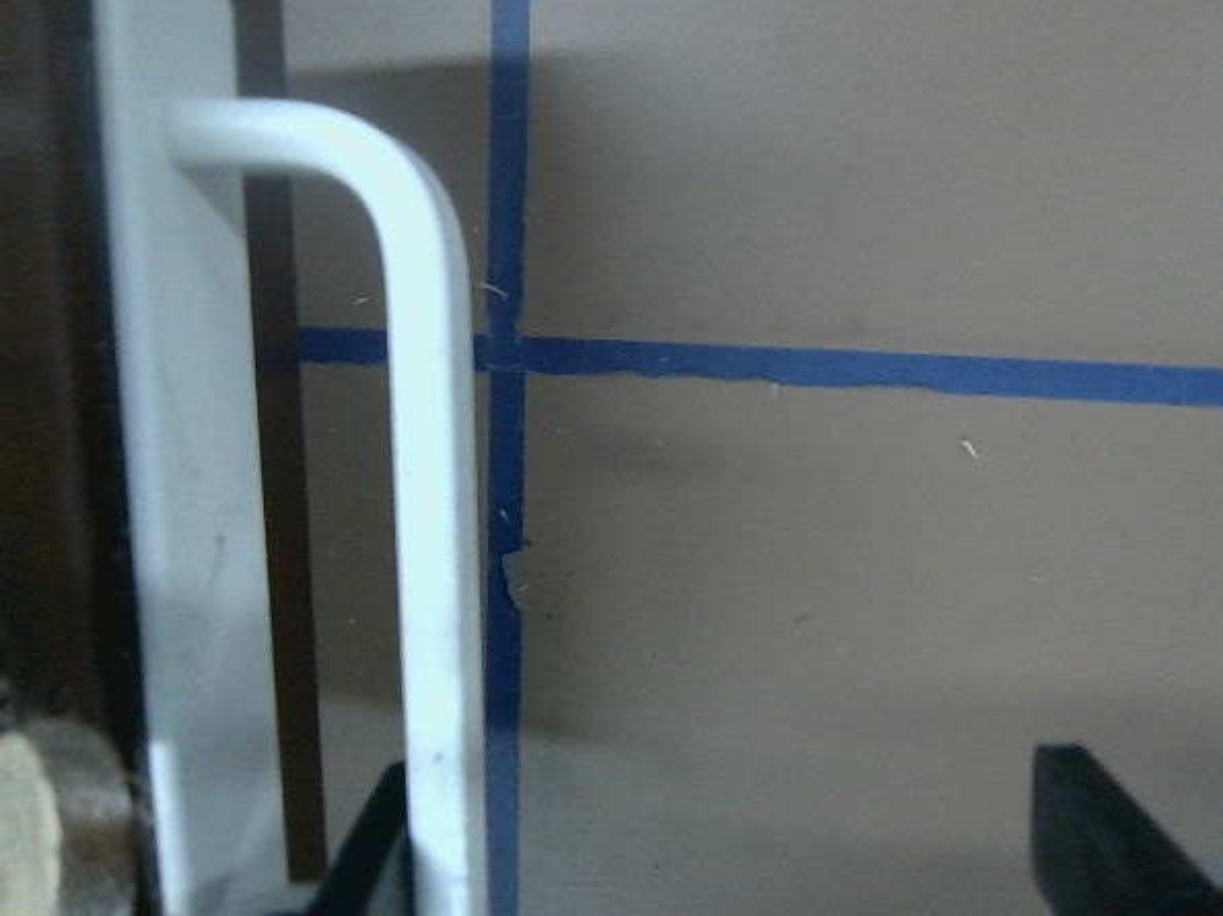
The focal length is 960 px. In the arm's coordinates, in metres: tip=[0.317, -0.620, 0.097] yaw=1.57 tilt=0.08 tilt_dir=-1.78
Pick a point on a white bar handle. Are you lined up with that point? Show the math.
White bar handle: pixel (433, 505)
Going straight down, the gripper lands at: (739, 608)
Gap right in the image ≈ -0.040 m
Gap up in the image ≈ 0.050 m
Image right, in the arm's axes = (cos(yaw), sin(yaw)) = (cos(1.57), sin(1.57)) = (0.001, 1.000)
Image up, in the arm's axes = (-sin(yaw), cos(yaw)) = (-1.000, 0.001)
Move = gap right · image right + gap up · image up = -0.040 · (0.001, 1.000) + 0.050 · (-1.000, 0.001) = (-0.050, -0.040) m
Target = tip + move = (0.317, -0.620) + (-0.050, -0.040) = (0.267, -0.660) m
Distance to move = √((-0.050)² + (-0.040)²) = 0.064 m
Lined up (within 0.02 m)? 0.064 ≥ 0.02, so no
